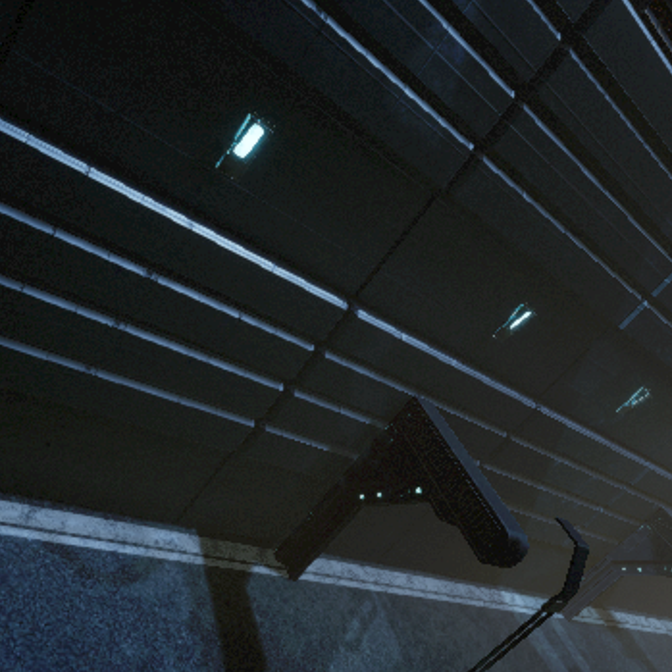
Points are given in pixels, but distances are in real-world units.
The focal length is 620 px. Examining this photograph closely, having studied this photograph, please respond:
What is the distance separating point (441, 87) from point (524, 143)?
1853 millimetres

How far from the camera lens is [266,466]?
12345 millimetres

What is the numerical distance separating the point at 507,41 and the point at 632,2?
2.45 metres

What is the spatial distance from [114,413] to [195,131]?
15.4 ft

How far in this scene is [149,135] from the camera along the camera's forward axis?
7.94 meters

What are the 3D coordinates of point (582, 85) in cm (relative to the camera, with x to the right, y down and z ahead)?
(374, -379, 955)

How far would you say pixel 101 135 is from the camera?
7.74m

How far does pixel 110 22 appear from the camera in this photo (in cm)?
709

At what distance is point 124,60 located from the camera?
736 centimetres

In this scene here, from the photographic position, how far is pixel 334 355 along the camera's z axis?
11042 millimetres

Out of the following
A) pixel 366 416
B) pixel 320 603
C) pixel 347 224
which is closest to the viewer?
pixel 347 224

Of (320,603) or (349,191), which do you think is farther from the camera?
(320,603)

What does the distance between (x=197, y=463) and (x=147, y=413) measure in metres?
1.86

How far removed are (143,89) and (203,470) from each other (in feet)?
23.0

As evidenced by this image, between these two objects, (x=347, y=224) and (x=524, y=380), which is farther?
(x=524, y=380)

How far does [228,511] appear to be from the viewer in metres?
12.7

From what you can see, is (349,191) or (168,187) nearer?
(168,187)

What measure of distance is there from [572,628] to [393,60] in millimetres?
19330

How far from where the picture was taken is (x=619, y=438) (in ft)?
54.3

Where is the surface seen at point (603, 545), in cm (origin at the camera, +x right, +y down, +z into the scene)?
(857, 676, 1976)

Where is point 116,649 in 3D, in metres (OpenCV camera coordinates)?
(-3.44, 4.92, 9.44)

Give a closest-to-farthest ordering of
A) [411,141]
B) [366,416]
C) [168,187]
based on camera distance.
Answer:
[168,187], [411,141], [366,416]

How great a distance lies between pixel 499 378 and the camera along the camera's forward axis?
44.8 feet
